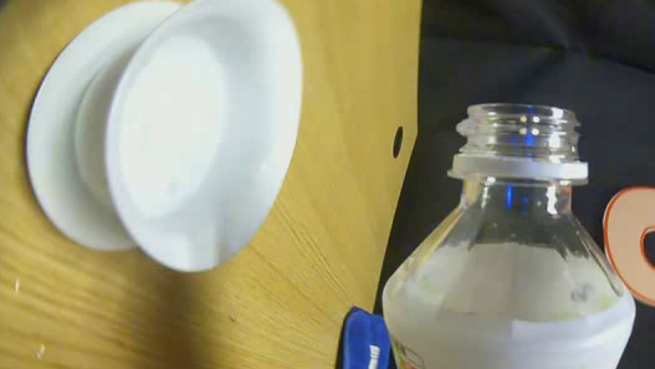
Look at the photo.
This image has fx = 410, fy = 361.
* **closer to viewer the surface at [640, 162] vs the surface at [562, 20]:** surface at [640, 162]
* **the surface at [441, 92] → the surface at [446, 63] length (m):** 0.065
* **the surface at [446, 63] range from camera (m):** 0.661
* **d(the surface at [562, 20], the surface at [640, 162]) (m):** 0.350
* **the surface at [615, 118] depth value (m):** 0.514
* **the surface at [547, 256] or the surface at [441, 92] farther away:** surface at [441, 92]
